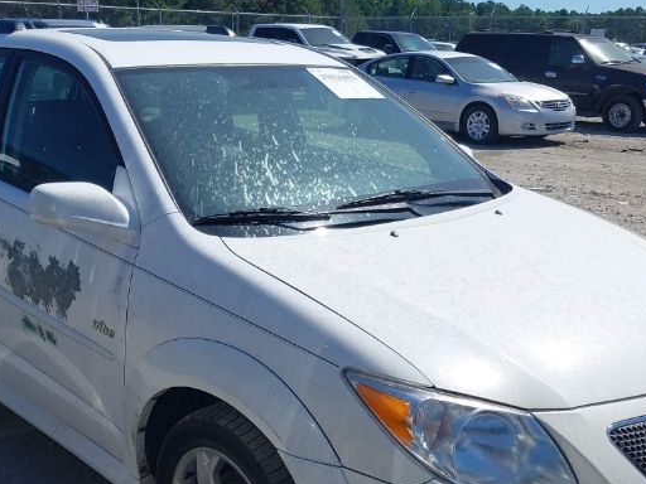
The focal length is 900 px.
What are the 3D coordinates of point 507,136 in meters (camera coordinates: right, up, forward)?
(3.25, 1.85, 15.99)

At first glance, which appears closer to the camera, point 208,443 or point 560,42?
point 208,443

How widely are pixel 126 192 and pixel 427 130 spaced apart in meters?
1.62

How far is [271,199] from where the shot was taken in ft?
10.6

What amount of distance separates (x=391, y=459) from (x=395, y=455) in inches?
0.5

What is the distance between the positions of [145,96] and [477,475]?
6.44 feet

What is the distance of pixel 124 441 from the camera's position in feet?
10.1

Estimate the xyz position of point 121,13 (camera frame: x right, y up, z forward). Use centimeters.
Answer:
(-677, 768, 3051)

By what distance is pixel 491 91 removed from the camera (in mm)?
15635

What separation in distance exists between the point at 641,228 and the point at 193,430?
6842 millimetres

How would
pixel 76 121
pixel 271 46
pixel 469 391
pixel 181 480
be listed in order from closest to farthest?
pixel 469 391
pixel 181 480
pixel 76 121
pixel 271 46

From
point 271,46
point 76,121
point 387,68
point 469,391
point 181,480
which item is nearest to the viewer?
point 469,391

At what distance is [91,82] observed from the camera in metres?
3.48

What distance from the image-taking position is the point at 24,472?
3.86 metres

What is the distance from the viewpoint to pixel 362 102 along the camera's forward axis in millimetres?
4127

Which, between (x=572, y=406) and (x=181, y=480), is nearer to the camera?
(x=572, y=406)

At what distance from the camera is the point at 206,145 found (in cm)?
335

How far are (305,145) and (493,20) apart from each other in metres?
31.4

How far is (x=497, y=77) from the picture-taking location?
1658 cm

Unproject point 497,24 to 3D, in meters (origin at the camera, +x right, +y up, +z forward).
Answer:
(6.34, 7.89, 33.23)

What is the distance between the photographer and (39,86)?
3.78 meters

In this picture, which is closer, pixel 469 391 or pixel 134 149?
pixel 469 391

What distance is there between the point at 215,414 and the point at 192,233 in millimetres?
616
